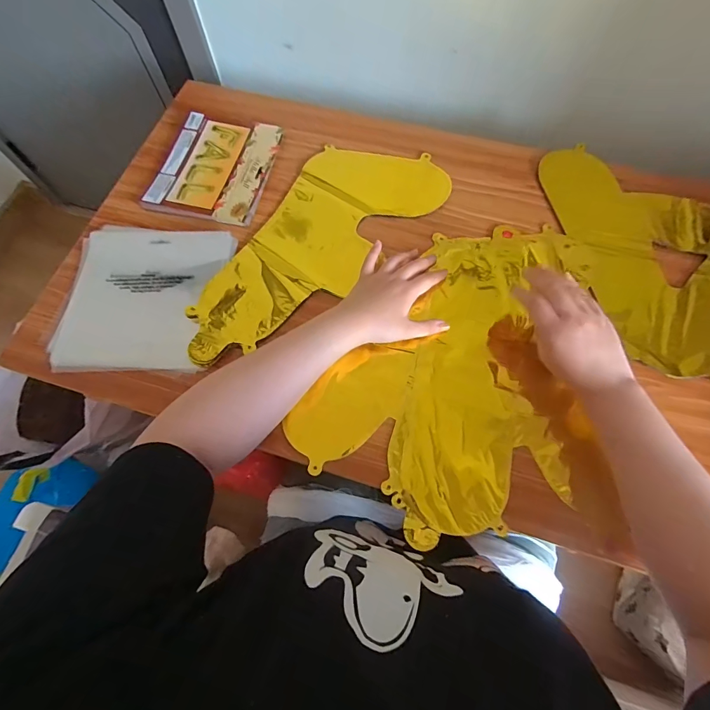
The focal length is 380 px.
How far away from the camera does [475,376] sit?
0.461 meters

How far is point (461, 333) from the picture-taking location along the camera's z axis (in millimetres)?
488

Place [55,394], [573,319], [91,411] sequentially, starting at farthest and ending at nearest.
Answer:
[55,394] > [91,411] > [573,319]

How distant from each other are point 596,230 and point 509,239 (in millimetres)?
122

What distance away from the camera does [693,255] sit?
0.520 m

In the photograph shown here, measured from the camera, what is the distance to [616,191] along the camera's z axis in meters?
0.539

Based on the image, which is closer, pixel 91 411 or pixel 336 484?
pixel 336 484

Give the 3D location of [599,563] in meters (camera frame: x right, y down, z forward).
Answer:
(0.684, 0.583, 1.056)

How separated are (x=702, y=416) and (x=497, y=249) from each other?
31.1 cm

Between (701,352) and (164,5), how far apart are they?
104.3 cm

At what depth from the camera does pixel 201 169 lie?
57.6 cm

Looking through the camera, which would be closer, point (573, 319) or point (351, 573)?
point (351, 573)

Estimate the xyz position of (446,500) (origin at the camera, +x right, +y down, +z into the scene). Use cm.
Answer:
(10.0, 15.9, 41.2)

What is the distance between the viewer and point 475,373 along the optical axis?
1.519 feet

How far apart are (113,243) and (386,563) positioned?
0.524 m

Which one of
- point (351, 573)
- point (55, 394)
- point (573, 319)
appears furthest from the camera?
point (55, 394)

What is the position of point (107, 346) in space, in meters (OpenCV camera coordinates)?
(-0.324, -0.011, 0.495)

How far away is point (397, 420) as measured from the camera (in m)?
0.445

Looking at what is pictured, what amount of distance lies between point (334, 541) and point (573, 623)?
1161 millimetres

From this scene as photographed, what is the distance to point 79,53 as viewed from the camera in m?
1.275

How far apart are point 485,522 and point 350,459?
0.519ft

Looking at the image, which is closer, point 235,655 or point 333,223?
point 235,655

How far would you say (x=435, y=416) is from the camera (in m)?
0.448
